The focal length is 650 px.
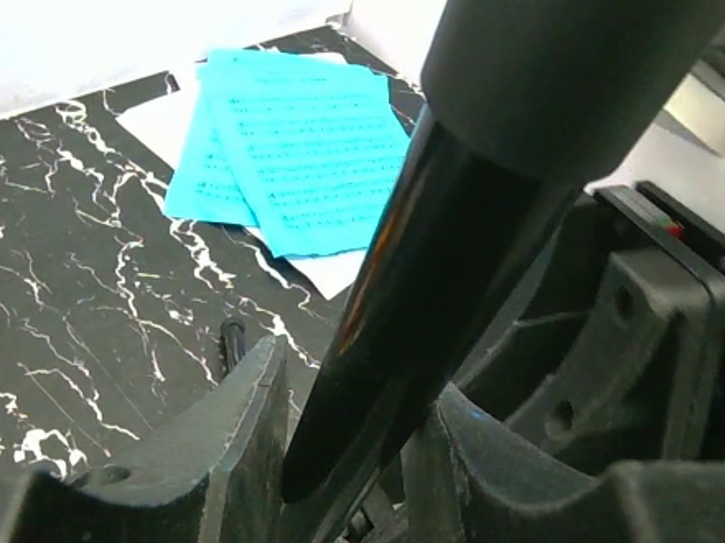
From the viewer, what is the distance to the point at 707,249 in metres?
0.151

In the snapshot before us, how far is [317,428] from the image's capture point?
0.111 metres

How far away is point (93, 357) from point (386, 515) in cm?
33.3

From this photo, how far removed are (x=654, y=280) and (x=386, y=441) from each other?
0.236 feet

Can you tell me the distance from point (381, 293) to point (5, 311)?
18.48 inches

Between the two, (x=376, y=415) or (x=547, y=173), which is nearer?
(x=547, y=173)

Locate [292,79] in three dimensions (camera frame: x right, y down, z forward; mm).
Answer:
(-81, -221, 747)

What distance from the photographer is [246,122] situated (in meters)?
0.674

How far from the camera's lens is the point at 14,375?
0.440 meters

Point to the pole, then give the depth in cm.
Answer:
[391,308], 8.6 cm

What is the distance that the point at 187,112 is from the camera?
0.669m

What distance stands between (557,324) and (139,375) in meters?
0.354

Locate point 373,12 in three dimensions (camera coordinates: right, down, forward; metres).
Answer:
(0.014, -0.345, 0.860)

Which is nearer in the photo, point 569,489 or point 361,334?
point 569,489

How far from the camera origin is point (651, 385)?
14.9cm

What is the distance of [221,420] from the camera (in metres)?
0.095

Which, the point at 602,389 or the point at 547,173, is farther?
the point at 602,389

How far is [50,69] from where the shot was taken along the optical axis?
62.0cm
